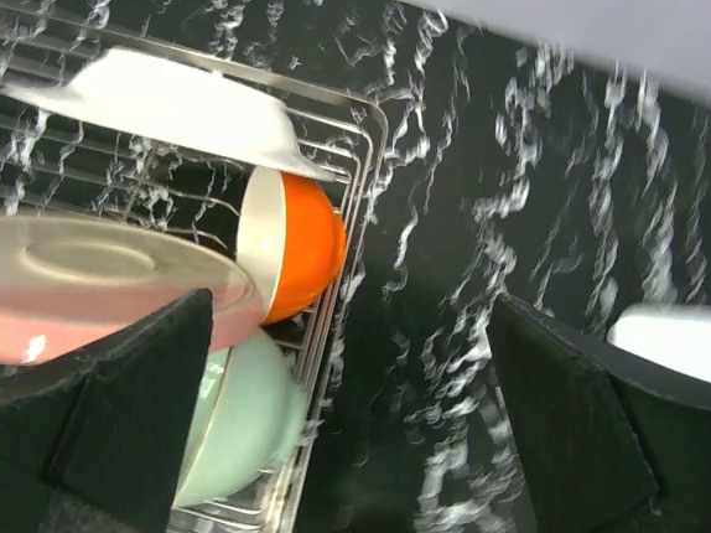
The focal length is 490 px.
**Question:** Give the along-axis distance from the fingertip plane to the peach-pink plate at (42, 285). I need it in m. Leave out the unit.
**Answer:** 0.051

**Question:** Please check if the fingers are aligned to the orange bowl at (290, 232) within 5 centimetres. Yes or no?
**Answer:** no

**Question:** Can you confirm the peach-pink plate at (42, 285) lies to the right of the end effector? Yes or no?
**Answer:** no

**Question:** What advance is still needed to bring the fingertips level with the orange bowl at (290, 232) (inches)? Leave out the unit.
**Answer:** 4.3

